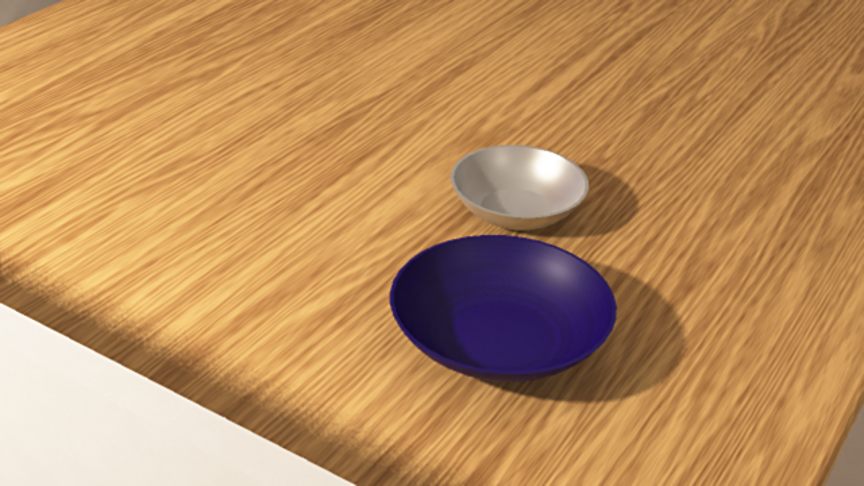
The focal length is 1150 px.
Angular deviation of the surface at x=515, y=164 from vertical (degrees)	37
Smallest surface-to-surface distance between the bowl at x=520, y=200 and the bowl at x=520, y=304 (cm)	3.6
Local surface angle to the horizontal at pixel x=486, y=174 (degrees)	47
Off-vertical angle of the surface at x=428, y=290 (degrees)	49
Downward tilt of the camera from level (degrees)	35
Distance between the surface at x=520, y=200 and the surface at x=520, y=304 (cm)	15.5
